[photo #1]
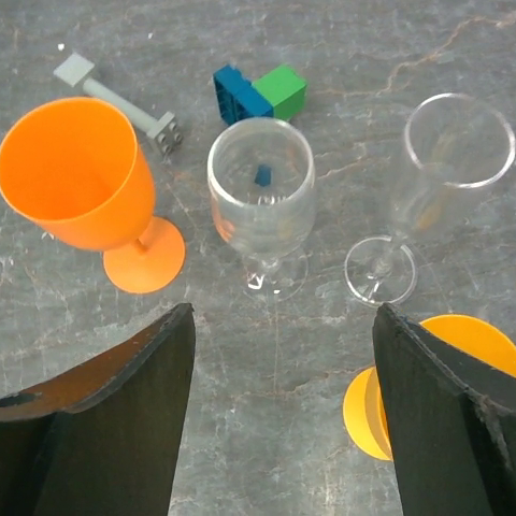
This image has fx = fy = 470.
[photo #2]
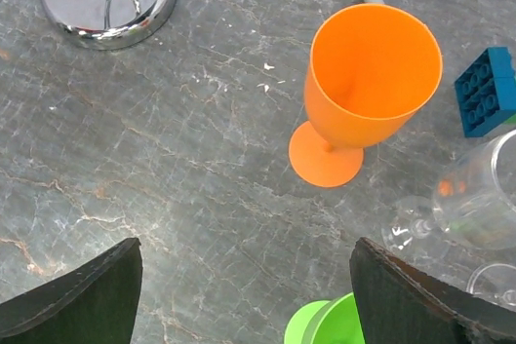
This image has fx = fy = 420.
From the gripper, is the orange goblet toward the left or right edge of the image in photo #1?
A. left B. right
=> A. left
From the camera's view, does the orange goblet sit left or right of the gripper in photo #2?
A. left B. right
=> B. right
